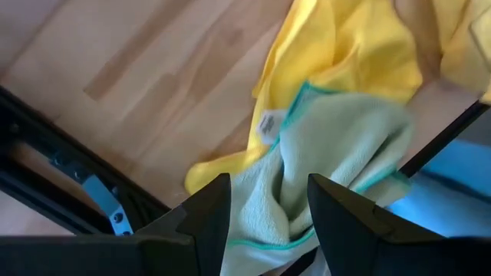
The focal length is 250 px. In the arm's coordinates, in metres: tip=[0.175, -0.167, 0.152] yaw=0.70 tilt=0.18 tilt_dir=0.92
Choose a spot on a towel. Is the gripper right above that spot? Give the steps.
Towel: pixel (343, 139)
Where the gripper would land: (230, 111)
Gap right in the image ≈ 0.096 m
Gap up in the image ≈ -0.017 m
Image right, in the arm's axes = (cos(yaw), sin(yaw)) = (cos(0.70), sin(0.70)) = (0.765, 0.644)
Image up, in the arm's axes = (-sin(yaw), cos(yaw)) = (-0.644, 0.765)
Move = gap right × image right + gap up × image up = 0.096 × (0.765, 0.644) + (-0.017) × (-0.644, 0.765) = (0.084, 0.049) m
Goal = tip + move = (0.175, -0.167) + (0.084, 0.049) = (0.259, -0.118) m
Distance to move = √(0.084² + 0.049²) = 0.097 m
Lined up (within 0.02 m)? 0.097 ≥ 0.02, so no
